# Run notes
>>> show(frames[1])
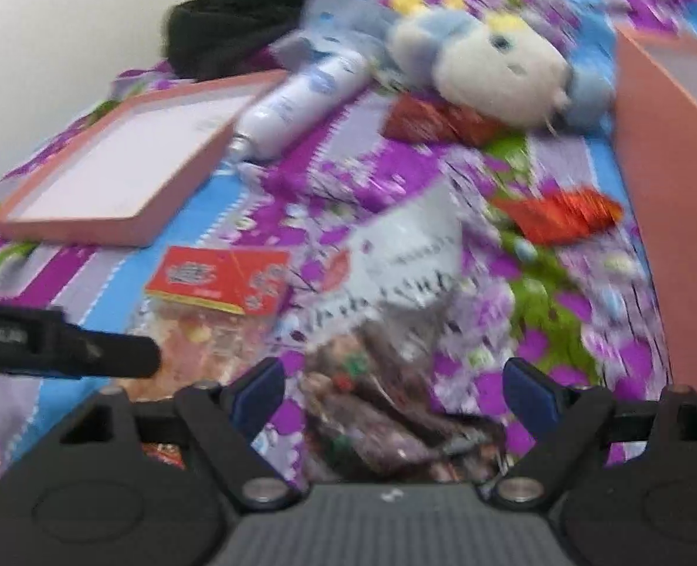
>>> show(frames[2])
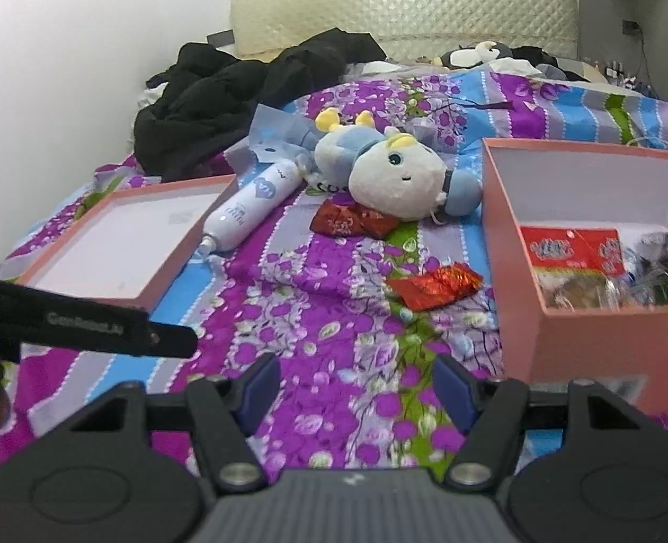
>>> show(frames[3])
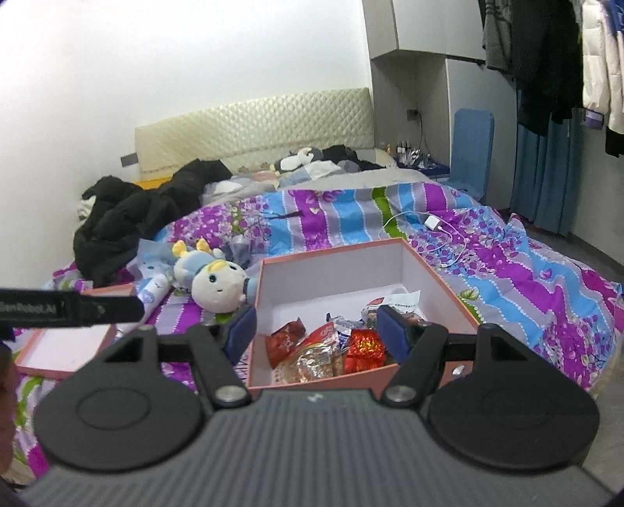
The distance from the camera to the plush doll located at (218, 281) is 23 inches.
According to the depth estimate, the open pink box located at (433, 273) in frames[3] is 19 inches from the camera.
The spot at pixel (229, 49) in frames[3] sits 69 inches from the camera.
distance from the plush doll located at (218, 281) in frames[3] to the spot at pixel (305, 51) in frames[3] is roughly 78 inches
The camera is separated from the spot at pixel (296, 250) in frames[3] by 34 inches.
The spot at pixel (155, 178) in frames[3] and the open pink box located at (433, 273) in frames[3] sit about 82 inches from each other.
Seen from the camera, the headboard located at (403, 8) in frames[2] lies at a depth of 64 inches.
